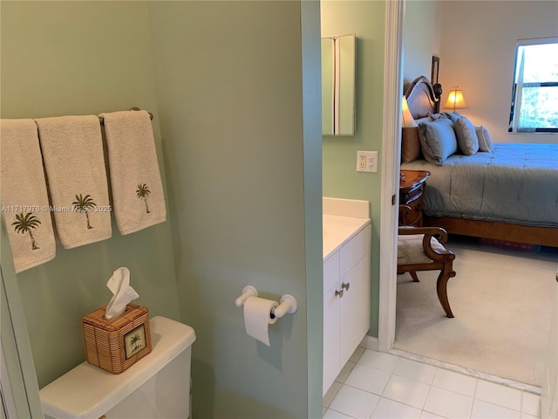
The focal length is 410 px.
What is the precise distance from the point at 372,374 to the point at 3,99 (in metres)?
2.00

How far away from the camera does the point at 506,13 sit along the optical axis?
588cm

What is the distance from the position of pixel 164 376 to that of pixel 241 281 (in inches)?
15.3

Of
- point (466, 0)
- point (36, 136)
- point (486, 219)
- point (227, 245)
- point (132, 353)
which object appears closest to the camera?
point (36, 136)

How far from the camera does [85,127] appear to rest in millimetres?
1129

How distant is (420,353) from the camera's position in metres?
2.32

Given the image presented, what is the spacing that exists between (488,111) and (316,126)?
236 inches

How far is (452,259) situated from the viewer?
256 cm

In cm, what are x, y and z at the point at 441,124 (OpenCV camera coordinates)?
(166, -87, 420)

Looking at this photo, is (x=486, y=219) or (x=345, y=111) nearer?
(x=345, y=111)

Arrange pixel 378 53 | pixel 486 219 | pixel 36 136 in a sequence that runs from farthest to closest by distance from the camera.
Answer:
pixel 486 219 → pixel 378 53 → pixel 36 136

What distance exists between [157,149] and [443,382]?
1780 mm

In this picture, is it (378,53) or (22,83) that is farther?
(378,53)

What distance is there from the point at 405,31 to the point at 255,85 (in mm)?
4060

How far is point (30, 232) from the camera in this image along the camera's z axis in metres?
1.02

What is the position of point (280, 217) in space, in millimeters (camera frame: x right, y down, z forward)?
(4, 27, 1313)

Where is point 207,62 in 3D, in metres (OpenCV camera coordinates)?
(-0.23, -0.47, 1.33)

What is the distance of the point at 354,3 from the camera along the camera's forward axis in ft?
6.59

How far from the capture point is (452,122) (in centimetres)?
463

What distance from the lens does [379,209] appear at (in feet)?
7.12

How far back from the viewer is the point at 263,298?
1.40 metres

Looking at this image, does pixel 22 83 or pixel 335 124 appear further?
pixel 335 124

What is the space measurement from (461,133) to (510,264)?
1557 mm
